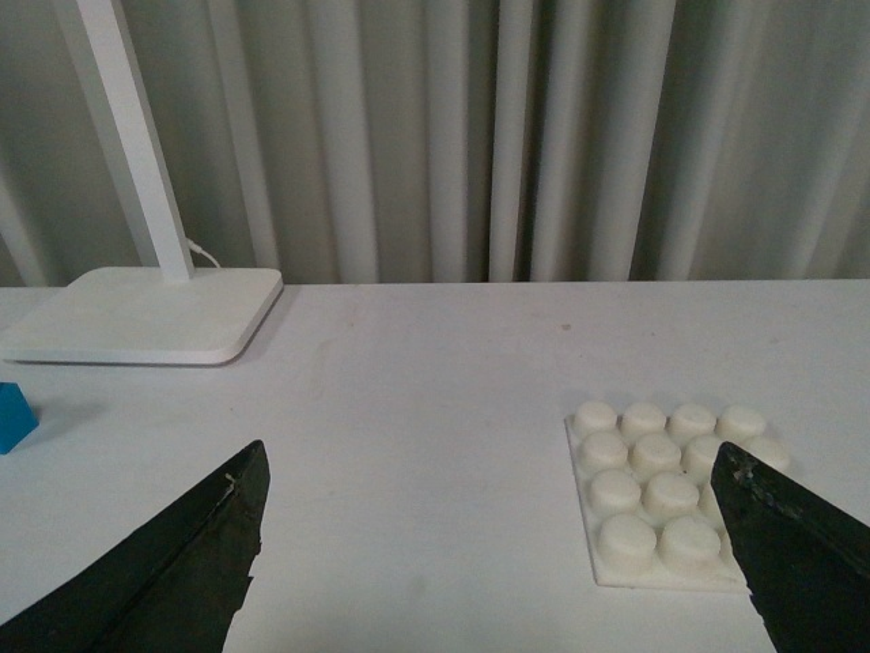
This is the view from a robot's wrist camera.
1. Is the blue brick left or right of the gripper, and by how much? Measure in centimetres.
left 29.0
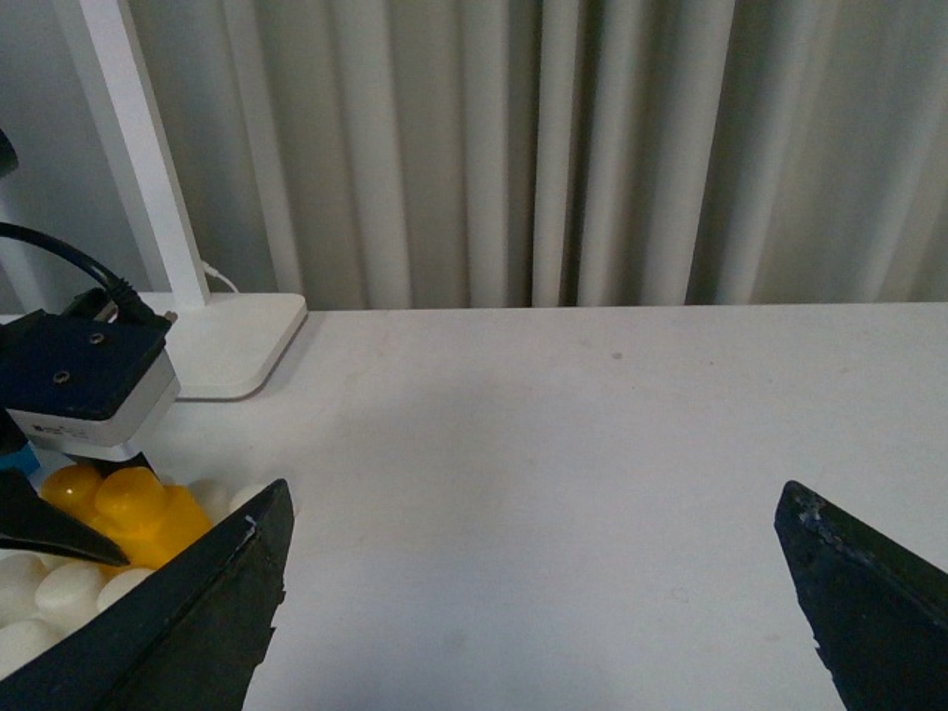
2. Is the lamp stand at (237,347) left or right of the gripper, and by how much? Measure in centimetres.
left 19.8
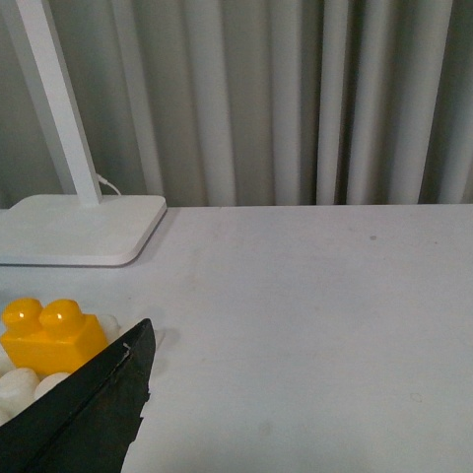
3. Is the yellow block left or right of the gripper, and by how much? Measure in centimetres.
left 16.5
